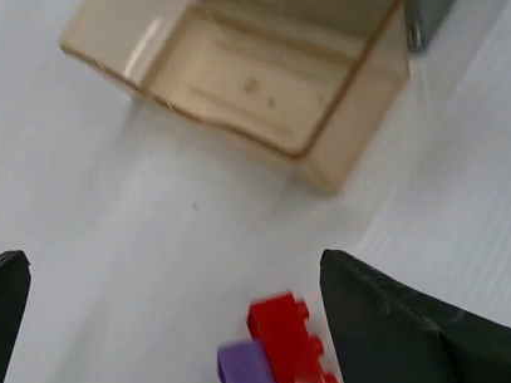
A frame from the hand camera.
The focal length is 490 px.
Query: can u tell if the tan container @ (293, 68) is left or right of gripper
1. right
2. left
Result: 1.
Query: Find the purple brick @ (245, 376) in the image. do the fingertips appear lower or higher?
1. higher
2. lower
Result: 1.
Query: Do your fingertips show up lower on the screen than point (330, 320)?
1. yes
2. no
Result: 2.
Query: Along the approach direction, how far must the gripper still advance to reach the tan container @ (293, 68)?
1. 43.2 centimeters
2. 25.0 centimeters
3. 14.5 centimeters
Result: 3.
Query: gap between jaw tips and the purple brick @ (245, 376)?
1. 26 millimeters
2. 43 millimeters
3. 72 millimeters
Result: 3.
